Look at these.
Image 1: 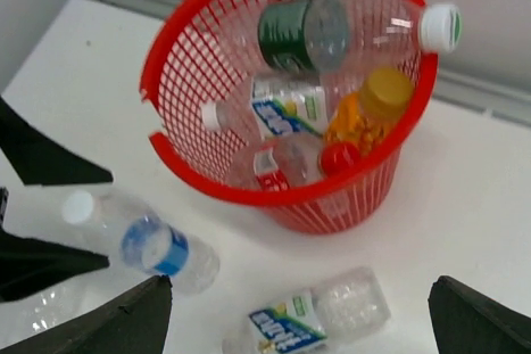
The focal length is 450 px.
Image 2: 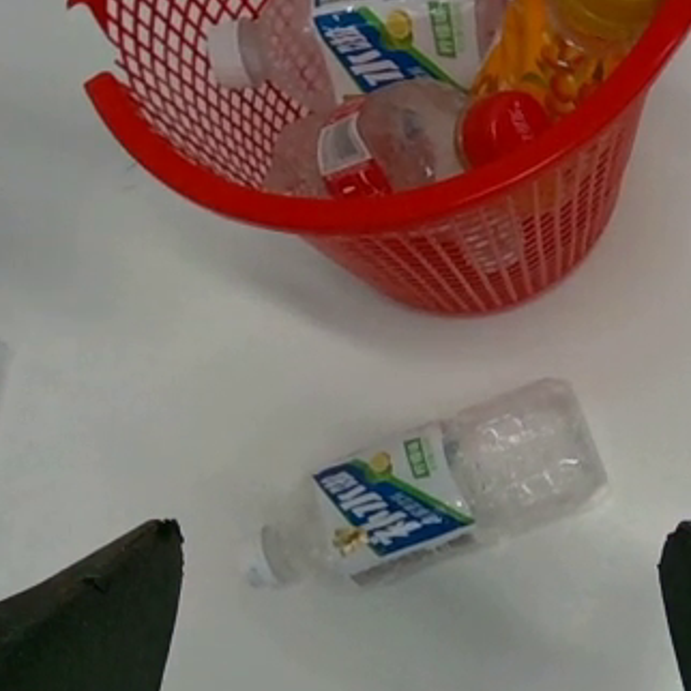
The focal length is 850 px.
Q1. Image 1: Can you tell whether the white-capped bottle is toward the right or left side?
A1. left

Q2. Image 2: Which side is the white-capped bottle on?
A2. right

